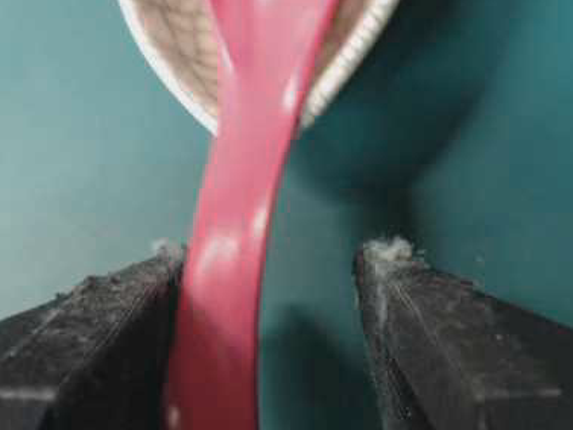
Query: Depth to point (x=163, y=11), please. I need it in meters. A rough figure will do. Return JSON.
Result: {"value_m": 0.18}
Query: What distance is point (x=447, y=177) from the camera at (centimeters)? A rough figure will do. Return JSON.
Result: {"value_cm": 18}
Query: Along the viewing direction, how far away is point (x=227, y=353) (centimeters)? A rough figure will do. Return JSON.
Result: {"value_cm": 15}
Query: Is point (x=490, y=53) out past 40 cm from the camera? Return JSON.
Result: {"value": false}
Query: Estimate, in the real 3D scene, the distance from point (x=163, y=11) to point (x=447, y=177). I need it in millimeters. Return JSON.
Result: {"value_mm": 61}
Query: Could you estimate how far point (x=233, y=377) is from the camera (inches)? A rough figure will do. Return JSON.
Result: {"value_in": 5}
